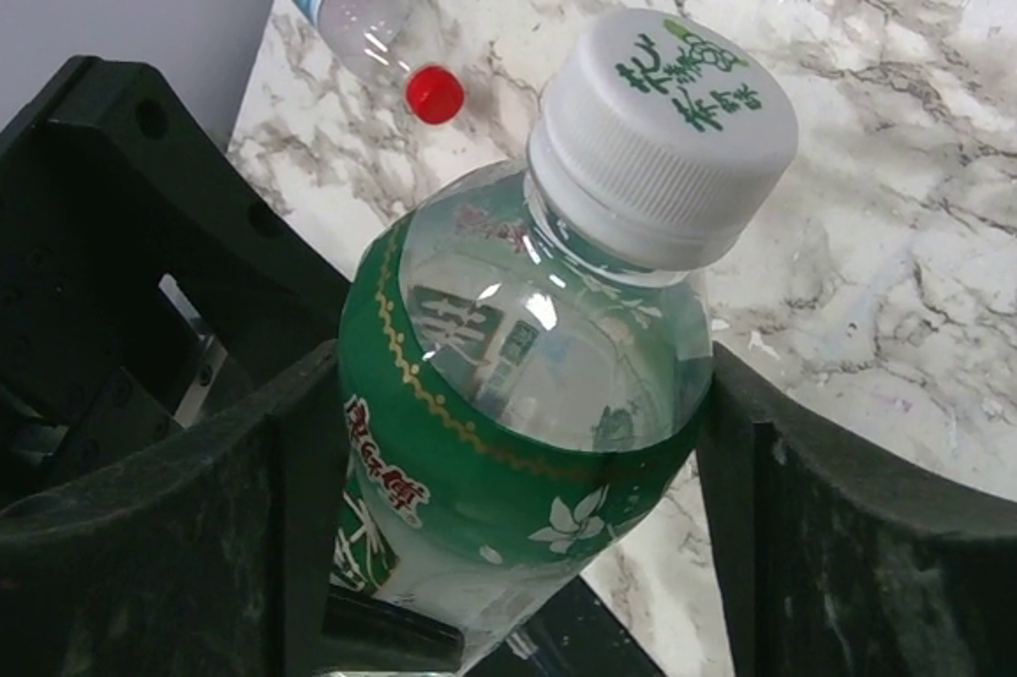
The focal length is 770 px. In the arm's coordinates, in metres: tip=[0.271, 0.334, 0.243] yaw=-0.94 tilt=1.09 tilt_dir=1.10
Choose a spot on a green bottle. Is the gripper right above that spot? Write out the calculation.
Green bottle: at (527, 341)
Where the gripper would land: (885, 313)
Gap right in the image ≈ 0.028 m, after correcting for the viewing angle (in raw pixels, the point is left of the landing spot)
Gap up in the image ≈ 0.006 m, after correcting for the viewing angle (in raw pixels, the point is below the landing spot)
Image right, in the arm's axes = (cos(yaw), sin(yaw)) = (cos(-0.94), sin(-0.94)) = (0.590, -0.808)
Image up, in the arm's axes = (-sin(yaw), cos(yaw)) = (0.808, 0.590)
Move = gap right * image right + gap up * image up = 0.028 * (0.590, -0.808) + 0.006 * (0.808, 0.590) = (0.021, -0.019) m
Target = tip + move = (0.271, 0.334) + (0.021, -0.019) = (0.292, 0.315) m
Distance to move = sqrt(0.021^2 + (-0.019)^2) = 0.028 m
Lined up (within 0.02 m)? 0.028 >= 0.02, so no
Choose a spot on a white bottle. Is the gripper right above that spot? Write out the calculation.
White bottle: at (372, 20)
Where the gripper would land: (885, 313)
Gap right in the image ≈ -0.279 m
Gap up in the image ≈ 0.174 m
Image right, in the arm's axes = (cos(yaw), sin(yaw)) = (cos(-0.94), sin(-0.94)) = (0.590, -0.808)
Image up, in the arm's axes = (-sin(yaw), cos(yaw)) = (0.808, 0.590)
Move = gap right * image right + gap up * image up = -0.279 * (0.590, -0.808) + 0.174 * (0.808, 0.590) = (-0.024, 0.328) m
Target = tip + move = (0.271, 0.334) + (-0.024, 0.328) = (0.247, 0.662) m
Distance to move = sqrt((-0.024)^2 + 0.328^2) = 0.329 m
Lined up (within 0.02 m)? 0.329 >= 0.02, so no
